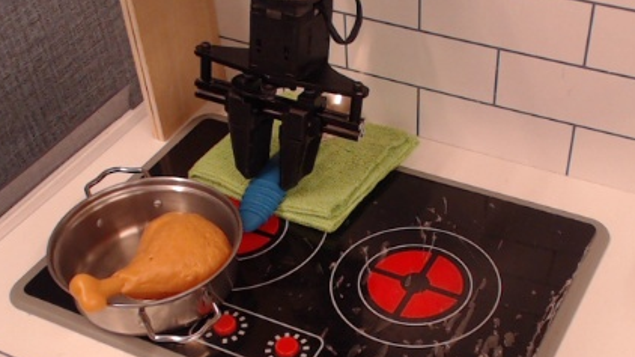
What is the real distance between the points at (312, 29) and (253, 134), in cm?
6.8
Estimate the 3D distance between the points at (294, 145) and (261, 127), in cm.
3.3
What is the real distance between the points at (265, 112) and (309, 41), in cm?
4.7
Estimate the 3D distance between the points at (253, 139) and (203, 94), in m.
0.038
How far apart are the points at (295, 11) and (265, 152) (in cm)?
9.8
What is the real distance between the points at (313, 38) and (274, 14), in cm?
3.0
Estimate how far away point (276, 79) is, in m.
0.485
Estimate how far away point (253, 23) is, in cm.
47.5
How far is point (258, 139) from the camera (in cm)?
52.2
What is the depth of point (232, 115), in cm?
50.5
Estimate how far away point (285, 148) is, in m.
0.505
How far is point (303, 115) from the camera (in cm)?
49.0
